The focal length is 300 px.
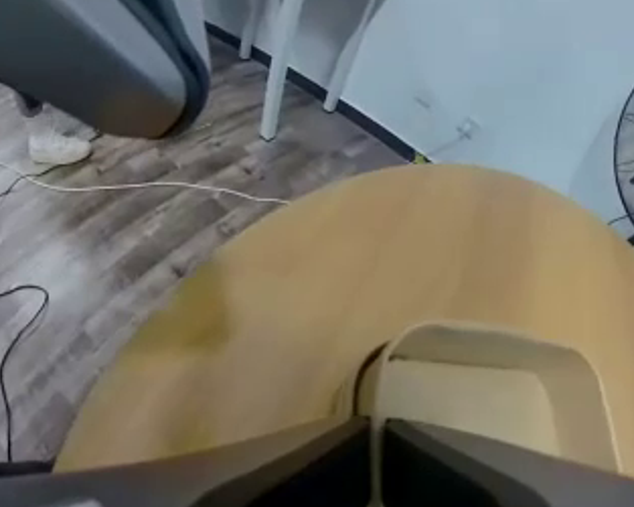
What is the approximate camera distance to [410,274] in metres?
0.237

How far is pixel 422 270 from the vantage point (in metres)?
0.242

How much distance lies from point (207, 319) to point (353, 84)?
1.714m

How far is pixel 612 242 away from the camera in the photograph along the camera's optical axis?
36.9cm

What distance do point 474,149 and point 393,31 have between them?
0.696 m

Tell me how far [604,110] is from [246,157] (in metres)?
1.535

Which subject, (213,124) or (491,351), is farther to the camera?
(213,124)

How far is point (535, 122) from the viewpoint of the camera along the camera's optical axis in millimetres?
1067

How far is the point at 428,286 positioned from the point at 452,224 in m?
0.089

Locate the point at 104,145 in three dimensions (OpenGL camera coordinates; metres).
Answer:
(-0.937, 0.468, -1.220)

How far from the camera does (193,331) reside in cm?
18.0

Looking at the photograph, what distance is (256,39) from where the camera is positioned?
1.802m

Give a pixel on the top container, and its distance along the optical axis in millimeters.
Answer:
(485, 406), 142 millimeters

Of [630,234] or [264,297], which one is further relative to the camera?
[630,234]

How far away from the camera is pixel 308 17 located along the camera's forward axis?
1.471 meters

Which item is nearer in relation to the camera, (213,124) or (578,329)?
(578,329)

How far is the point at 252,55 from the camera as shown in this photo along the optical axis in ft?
6.179

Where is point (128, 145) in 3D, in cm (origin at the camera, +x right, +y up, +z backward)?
(-83.0, 46.8, -125.0)
